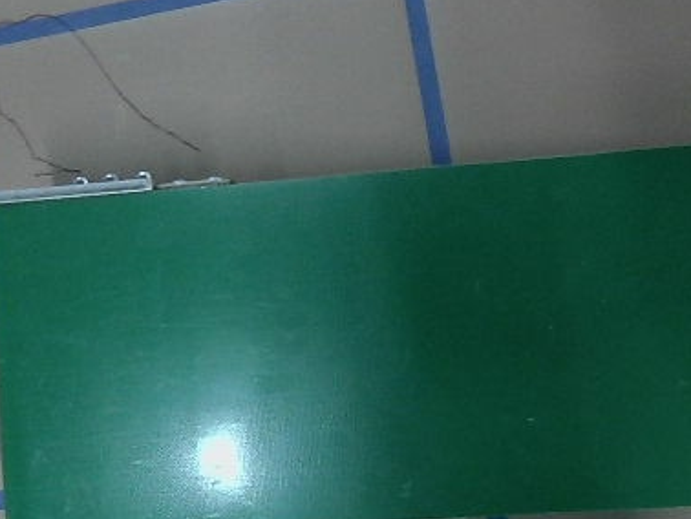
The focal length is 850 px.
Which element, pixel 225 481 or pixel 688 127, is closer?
pixel 225 481

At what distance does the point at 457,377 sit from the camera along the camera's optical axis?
14.41 inches

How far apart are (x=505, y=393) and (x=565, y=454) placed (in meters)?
0.037

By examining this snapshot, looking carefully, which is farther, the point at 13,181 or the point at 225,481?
the point at 13,181

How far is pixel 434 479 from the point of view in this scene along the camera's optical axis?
36.2 cm

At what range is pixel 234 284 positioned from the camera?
373 millimetres

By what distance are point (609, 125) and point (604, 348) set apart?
0.126 metres

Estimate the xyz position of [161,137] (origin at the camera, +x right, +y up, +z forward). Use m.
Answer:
(-0.096, 0.063, 0.446)

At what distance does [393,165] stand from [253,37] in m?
0.099

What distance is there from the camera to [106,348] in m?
0.373

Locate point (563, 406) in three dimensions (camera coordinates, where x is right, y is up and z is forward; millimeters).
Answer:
(95, -64, 363)

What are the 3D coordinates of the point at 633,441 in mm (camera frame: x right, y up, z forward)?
(124, -78, 360)

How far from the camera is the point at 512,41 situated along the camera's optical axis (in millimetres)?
437

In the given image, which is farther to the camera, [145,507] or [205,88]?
[205,88]

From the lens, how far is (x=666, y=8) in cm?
43.2

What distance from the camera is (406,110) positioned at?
43.8cm

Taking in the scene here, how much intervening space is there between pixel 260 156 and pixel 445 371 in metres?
0.154

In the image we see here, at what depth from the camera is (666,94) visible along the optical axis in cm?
42.9

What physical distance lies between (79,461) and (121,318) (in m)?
0.066

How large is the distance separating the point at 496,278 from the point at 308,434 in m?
0.107

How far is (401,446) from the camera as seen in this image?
364mm
